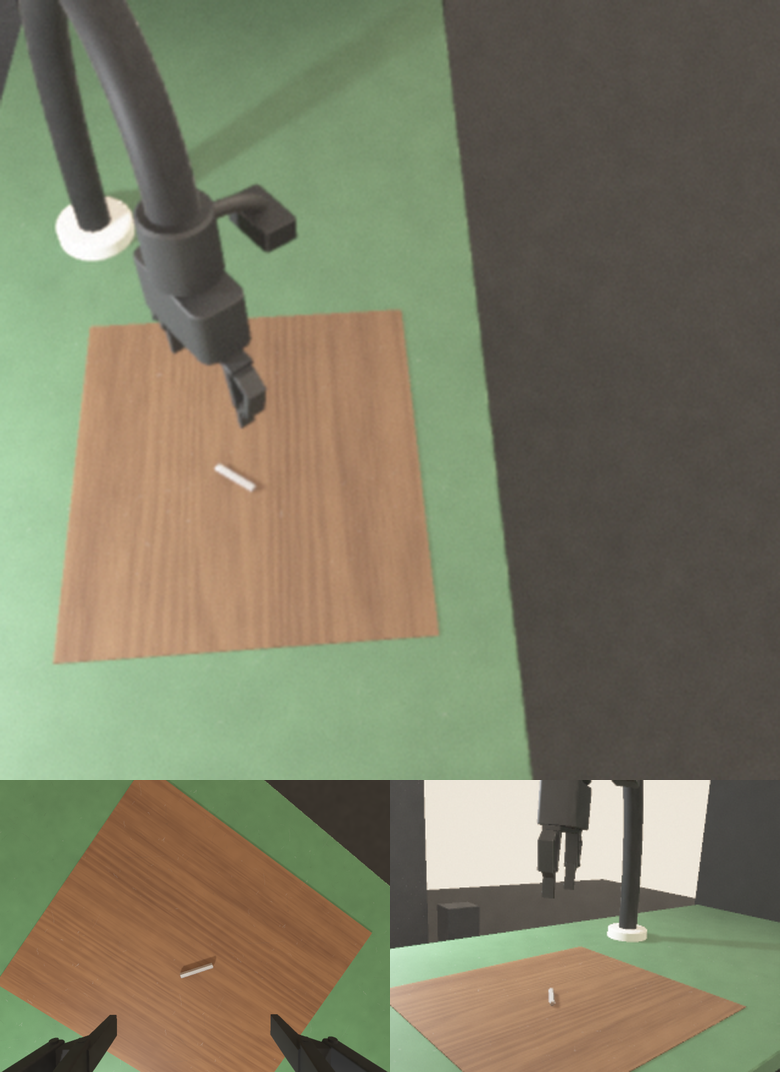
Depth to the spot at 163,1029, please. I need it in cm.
30.5
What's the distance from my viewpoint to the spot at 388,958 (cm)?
32.1
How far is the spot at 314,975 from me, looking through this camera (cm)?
31.4
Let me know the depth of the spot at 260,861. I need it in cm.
30.0
